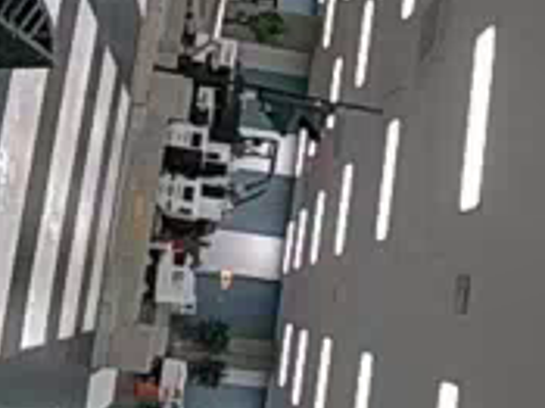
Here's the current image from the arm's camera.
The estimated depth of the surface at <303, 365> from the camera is 10.38 metres.
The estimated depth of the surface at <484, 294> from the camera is 4.04 metres.
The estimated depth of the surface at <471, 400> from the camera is 3.95 metres.
